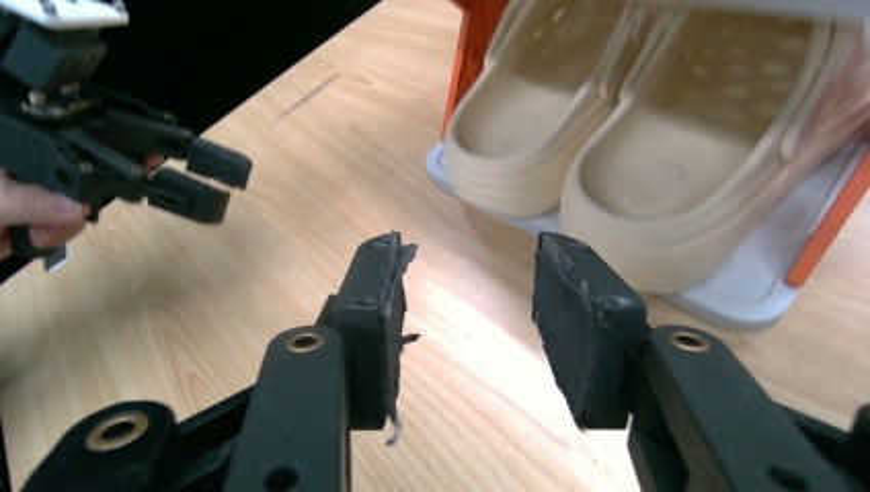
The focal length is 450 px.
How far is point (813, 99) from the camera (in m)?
0.193
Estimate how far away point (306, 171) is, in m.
0.392
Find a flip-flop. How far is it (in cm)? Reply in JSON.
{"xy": [710, 140], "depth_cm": 24.3}
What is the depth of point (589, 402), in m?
0.078
